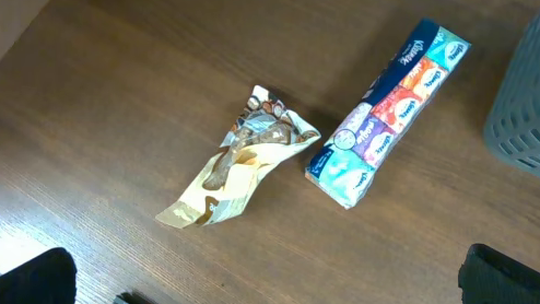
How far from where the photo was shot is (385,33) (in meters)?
0.520

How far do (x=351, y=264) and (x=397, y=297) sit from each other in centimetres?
6.8

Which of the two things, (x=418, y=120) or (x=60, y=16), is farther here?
(x=60, y=16)

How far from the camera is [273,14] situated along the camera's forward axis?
1.762 feet

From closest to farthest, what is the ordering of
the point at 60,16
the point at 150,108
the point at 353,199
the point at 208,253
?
the point at 353,199, the point at 208,253, the point at 150,108, the point at 60,16

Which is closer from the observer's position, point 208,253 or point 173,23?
point 208,253

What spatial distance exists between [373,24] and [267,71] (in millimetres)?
177

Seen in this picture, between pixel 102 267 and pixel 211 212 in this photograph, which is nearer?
pixel 211 212

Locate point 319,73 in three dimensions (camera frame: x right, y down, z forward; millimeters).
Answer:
(73, -113, 510)

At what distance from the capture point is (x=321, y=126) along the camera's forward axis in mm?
492

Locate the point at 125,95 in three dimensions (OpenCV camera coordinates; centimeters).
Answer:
(-20.9, -8.2, 51.9)

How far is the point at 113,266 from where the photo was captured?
1.530 feet

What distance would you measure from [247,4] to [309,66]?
0.463 feet

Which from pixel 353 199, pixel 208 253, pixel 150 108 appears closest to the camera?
pixel 353 199

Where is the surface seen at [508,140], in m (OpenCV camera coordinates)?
(0.280, -0.013, 0.401)

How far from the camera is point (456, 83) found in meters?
0.495

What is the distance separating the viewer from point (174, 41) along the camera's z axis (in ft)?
1.758

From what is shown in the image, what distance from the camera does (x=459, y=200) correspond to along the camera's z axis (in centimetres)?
45.9

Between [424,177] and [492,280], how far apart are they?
0.413 metres

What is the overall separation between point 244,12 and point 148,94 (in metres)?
0.191

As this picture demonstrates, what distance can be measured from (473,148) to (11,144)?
2.119ft

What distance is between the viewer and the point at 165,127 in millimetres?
505

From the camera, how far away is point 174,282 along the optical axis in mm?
457
